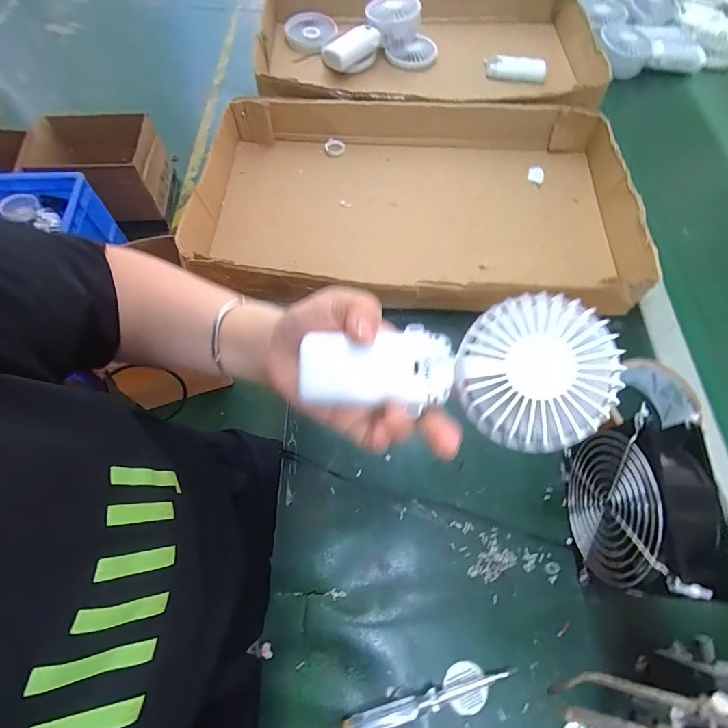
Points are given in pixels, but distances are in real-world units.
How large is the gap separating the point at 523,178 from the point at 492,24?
1.210 feet

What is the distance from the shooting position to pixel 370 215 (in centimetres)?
51.3

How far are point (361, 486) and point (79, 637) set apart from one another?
22.8 centimetres

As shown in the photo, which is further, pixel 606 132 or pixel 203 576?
pixel 606 132

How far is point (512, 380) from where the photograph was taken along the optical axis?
21.0cm

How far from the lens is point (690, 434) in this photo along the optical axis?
283 millimetres

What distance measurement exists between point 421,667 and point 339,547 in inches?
4.42

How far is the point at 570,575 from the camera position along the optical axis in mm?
342

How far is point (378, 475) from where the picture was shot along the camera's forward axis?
0.379m

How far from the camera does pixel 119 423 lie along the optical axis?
0.244m

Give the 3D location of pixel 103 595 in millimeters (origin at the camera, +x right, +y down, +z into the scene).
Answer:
(-138, 123, 206)

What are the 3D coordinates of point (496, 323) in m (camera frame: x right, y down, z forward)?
(0.077, -0.023, 0.225)

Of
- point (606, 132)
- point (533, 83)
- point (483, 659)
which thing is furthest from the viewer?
point (533, 83)

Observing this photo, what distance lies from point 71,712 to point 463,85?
0.836 metres

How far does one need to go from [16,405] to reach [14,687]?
0.426 ft

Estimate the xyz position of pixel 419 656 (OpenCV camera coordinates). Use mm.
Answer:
(45, 239, 317)

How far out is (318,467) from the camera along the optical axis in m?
0.376

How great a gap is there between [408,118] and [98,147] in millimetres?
1227

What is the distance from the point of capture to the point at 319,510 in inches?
14.36

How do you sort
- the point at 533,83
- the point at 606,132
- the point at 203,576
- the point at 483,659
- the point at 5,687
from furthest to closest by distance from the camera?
the point at 533,83 → the point at 606,132 → the point at 483,659 → the point at 203,576 → the point at 5,687

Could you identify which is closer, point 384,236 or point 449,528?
point 449,528

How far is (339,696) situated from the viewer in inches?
12.16

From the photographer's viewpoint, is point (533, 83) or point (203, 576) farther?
point (533, 83)
